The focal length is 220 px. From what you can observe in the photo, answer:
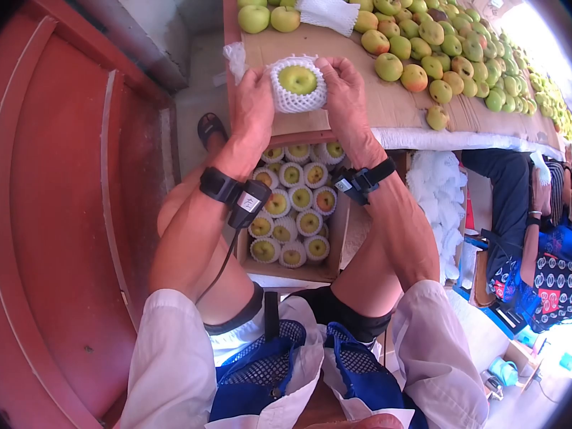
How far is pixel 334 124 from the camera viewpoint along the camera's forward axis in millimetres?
285

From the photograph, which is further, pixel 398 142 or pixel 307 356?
pixel 398 142

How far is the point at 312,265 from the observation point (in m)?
0.681

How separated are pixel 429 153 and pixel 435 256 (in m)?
0.362

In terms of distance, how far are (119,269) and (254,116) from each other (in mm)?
430

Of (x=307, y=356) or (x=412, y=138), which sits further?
(x=412, y=138)

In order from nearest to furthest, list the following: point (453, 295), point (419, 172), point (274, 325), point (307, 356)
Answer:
1. point (307, 356)
2. point (274, 325)
3. point (419, 172)
4. point (453, 295)

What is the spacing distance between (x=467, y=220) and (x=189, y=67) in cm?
137.9

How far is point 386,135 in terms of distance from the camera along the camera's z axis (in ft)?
1.179

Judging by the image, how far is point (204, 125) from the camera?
0.730 meters

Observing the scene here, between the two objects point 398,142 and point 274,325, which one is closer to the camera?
point 398,142

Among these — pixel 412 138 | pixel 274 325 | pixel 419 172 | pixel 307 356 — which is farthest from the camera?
pixel 419 172

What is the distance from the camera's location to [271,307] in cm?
46.3

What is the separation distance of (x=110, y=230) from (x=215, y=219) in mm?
309

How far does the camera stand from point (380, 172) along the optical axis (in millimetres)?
283

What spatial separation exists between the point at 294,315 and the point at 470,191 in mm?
838

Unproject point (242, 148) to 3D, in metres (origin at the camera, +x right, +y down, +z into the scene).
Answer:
(-0.055, -0.085, 0.268)

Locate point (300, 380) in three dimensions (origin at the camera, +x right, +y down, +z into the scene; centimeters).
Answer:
(2.1, 19.9, 20.9)

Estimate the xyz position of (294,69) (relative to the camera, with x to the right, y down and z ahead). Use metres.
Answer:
(0.015, -0.210, 0.267)

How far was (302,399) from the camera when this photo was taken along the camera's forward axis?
14.8 centimetres

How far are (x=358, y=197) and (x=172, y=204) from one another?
31.2 cm

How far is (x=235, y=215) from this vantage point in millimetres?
286

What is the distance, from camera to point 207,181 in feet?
0.883
